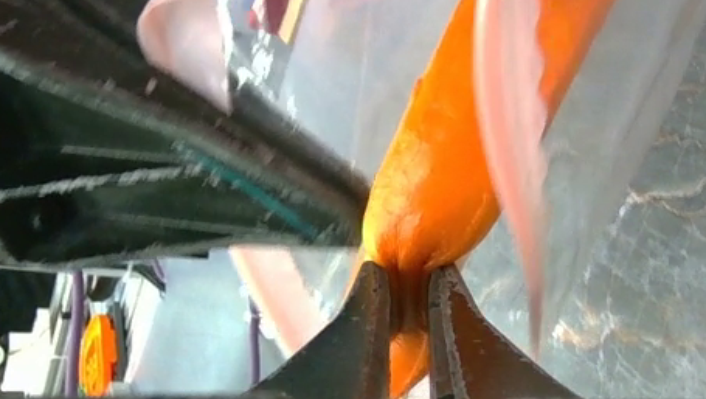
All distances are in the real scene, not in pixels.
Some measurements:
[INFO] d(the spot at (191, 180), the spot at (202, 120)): 1.8 cm
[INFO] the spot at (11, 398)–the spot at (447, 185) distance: 10.5 cm
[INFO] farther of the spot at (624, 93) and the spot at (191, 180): the spot at (624, 93)
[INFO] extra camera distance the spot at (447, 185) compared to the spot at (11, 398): 9.7 cm
